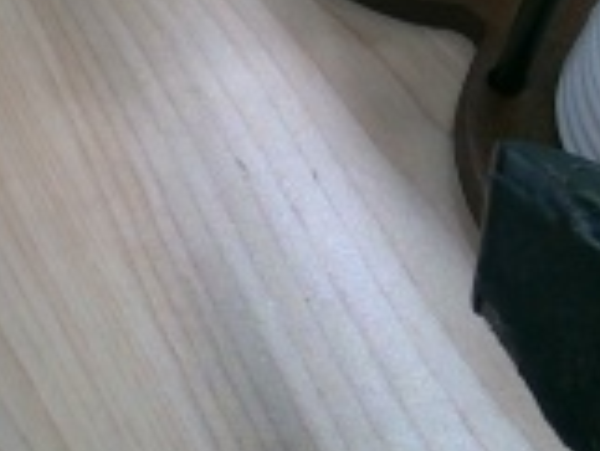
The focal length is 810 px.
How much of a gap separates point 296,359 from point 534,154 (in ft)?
0.300

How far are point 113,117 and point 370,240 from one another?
7.0cm

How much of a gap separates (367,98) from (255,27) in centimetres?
3.6

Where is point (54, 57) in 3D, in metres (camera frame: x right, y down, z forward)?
(-0.065, -0.045, 0.206)

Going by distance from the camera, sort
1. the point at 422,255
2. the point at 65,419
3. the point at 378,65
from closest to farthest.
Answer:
the point at 65,419
the point at 422,255
the point at 378,65

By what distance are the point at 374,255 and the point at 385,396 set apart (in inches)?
1.22

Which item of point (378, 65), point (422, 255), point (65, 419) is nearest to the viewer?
point (65, 419)

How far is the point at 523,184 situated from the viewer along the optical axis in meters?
0.094

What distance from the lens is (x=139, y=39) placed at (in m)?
0.210

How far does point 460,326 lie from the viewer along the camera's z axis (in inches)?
7.15

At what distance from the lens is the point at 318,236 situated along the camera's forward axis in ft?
0.618

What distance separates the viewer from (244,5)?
0.217 meters

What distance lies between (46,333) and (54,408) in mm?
16

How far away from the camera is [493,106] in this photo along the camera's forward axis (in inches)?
7.58

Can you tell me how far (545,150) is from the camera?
9.7cm

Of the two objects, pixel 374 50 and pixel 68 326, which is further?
pixel 374 50

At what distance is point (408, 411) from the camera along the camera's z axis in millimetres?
173

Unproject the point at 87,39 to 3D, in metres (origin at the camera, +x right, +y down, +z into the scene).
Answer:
(-0.057, -0.050, 0.210)

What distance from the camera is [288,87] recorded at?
0.206 m

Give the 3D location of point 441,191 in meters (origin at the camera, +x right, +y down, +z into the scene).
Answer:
(0.031, -0.008, 0.195)

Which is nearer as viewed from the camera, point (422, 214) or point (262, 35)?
point (422, 214)

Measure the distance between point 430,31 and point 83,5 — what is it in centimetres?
9.3

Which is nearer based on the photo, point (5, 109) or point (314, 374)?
point (314, 374)
